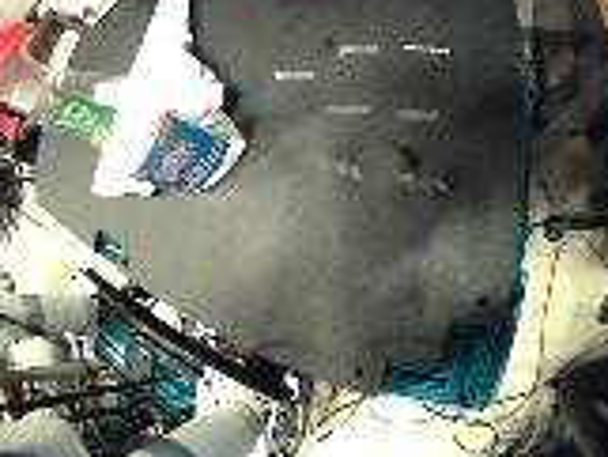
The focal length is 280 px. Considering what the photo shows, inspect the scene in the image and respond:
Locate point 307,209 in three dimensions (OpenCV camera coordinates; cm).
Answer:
(0.4, -1.9, 28.7)

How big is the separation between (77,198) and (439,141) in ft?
2.145

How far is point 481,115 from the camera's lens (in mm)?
216

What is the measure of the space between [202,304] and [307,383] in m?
0.628

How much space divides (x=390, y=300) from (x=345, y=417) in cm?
111.6

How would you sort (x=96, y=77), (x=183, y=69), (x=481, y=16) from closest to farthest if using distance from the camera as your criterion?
(x=96, y=77), (x=481, y=16), (x=183, y=69)

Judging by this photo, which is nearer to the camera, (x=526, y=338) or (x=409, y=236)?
(x=409, y=236)

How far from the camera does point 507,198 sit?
0.210m

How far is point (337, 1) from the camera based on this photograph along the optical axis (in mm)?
274

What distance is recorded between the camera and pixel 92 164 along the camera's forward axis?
47.7 cm

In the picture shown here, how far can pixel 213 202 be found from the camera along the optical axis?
0.338 metres

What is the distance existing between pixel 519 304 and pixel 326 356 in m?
0.184

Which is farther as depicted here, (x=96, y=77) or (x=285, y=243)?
(x=285, y=243)

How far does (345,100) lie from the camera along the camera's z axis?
0.888 ft

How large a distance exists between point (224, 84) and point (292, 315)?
299mm

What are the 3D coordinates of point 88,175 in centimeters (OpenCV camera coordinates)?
(-43.5, -8.4, 48.0)

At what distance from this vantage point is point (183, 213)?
0.359 m

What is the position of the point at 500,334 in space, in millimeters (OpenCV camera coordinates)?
(169, 102, 216)

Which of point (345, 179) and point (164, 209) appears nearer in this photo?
point (345, 179)

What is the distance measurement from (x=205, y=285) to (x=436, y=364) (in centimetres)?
26.1

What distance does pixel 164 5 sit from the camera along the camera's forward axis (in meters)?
0.381

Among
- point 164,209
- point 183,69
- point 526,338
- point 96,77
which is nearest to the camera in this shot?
point 96,77

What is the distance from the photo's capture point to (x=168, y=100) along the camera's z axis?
0.689 ft
